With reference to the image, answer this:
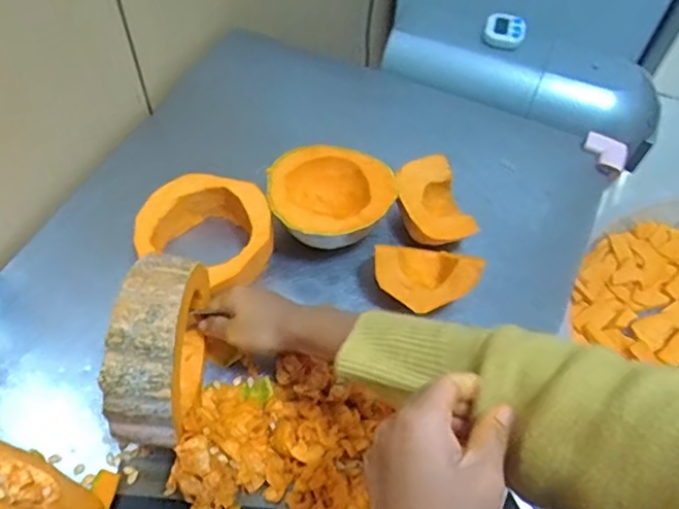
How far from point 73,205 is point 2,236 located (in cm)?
10.6

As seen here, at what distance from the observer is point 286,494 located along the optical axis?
51.6 centimetres

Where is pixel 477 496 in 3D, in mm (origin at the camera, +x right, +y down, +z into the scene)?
(67, 118, 287)

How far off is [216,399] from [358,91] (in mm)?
575

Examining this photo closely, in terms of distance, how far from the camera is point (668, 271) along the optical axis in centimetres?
84.7

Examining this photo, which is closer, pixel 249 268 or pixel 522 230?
pixel 249 268

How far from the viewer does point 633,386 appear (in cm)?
30.0

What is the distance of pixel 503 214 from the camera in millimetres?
811

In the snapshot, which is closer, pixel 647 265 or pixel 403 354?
pixel 403 354

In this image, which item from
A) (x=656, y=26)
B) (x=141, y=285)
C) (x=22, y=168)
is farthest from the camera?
(x=656, y=26)

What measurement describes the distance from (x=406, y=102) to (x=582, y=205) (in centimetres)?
29.5

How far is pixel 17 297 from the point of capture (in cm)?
64.2

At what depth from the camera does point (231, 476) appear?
1.642 feet

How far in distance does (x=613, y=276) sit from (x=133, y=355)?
0.688 m

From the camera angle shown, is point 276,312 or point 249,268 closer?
point 276,312

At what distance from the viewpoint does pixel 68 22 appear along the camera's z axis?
0.651m

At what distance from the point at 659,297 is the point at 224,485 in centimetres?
65.3

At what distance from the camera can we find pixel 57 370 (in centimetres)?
59.3

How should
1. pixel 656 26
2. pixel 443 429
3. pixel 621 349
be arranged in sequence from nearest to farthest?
pixel 443 429 → pixel 621 349 → pixel 656 26

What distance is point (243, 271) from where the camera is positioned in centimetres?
61.9

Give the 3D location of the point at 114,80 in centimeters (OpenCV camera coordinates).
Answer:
(-29.0, -22.4, 72.7)

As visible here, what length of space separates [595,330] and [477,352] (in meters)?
0.496

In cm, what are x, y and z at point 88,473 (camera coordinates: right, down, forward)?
(-24.0, 20.9, 53.4)
